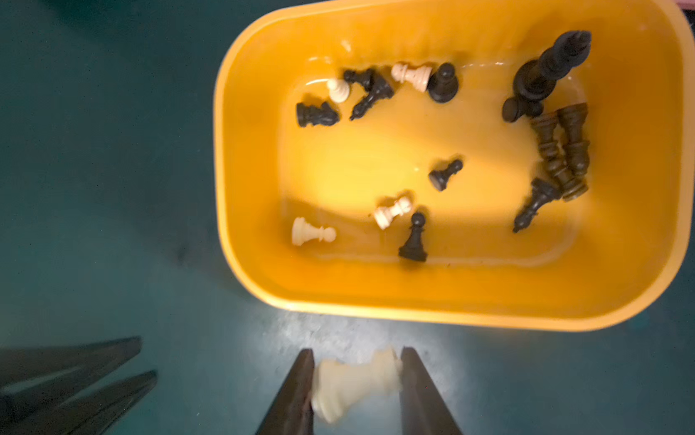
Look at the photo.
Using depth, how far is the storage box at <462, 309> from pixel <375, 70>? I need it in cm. 15.9
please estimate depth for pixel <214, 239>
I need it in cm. 25.9
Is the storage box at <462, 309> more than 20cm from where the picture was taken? No.
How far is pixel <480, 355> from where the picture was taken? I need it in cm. 21.8
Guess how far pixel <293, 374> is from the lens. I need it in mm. 81
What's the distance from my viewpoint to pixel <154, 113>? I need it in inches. 10.4
